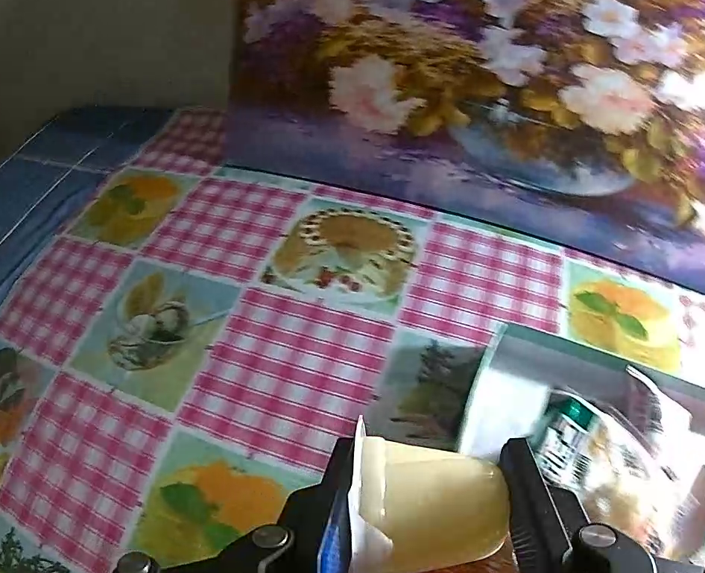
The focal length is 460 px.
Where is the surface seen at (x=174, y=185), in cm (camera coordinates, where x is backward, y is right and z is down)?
(-45.9, -19.3, -11.0)

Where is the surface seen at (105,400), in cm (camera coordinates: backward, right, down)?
(-29.6, -18.6, 7.7)

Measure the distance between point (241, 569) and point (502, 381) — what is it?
26.2 centimetres

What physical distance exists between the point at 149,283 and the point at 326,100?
8.85 inches

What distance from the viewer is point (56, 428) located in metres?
0.28

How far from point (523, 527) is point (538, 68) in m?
0.35

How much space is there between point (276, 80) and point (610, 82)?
29.9 centimetres

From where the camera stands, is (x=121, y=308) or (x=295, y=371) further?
(x=121, y=308)

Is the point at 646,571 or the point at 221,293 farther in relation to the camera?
the point at 221,293

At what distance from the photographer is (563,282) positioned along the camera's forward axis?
14.26 inches

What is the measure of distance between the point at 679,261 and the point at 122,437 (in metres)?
0.49

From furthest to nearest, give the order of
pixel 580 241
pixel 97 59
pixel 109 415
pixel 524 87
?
1. pixel 97 59
2. pixel 580 241
3. pixel 524 87
4. pixel 109 415

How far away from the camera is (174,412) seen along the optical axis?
29.1 centimetres

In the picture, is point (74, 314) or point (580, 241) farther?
point (580, 241)

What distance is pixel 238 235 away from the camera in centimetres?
40.2

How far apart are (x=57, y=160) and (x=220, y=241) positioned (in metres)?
0.35

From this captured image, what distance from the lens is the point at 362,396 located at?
297 millimetres

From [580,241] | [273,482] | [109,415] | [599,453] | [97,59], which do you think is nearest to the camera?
[599,453]

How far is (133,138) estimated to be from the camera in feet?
1.76

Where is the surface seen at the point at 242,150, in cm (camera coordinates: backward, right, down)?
(-46.0, -11.8, -14.4)

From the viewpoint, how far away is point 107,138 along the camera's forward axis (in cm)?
54.6

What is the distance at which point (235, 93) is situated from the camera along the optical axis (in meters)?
0.43

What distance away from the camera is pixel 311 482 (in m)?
0.26
